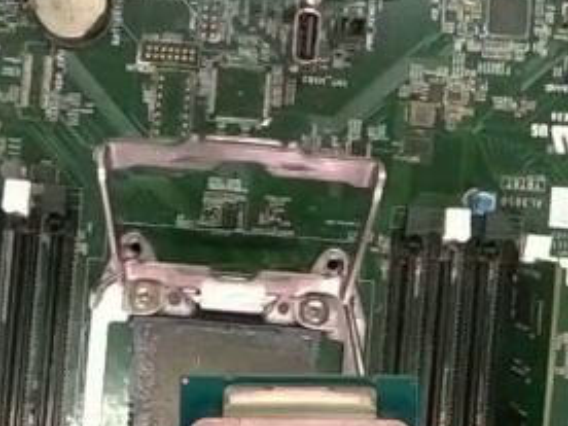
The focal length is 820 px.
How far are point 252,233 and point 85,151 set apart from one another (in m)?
0.05

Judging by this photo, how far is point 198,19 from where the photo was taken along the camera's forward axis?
8.93 inches

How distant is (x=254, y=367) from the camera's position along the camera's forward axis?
0.746ft

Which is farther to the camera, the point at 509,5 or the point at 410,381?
the point at 509,5

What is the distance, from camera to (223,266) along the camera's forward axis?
22.9 centimetres

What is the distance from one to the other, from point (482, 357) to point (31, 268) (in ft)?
0.42

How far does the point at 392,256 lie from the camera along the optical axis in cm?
22.9

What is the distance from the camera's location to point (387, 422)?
15.1cm

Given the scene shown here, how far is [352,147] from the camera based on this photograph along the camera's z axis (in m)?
0.23

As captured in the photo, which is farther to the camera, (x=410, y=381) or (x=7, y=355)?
(x=7, y=355)

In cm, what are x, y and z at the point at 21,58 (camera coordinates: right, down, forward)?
(-7.4, -4.3, 22.4)

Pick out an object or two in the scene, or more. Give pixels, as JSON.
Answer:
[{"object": "square cpu socket", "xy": [217, 363]}]

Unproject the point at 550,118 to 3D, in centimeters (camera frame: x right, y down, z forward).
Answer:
(7.6, -2.7, 23.3)

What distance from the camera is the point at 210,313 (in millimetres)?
227

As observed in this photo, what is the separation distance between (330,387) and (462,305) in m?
0.08

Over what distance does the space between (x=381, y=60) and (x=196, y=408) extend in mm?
121

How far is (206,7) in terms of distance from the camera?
8.93 inches
